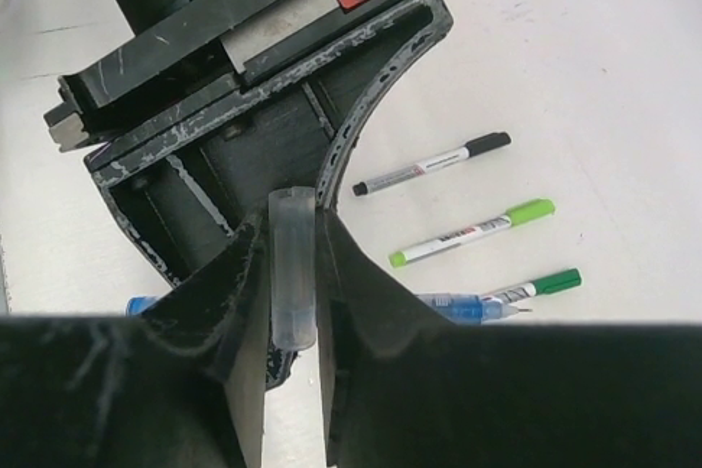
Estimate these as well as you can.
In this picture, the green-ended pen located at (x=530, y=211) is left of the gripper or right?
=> Right, no doubt.
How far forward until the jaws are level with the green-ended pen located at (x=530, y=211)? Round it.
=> That'd be 0.16 meters.
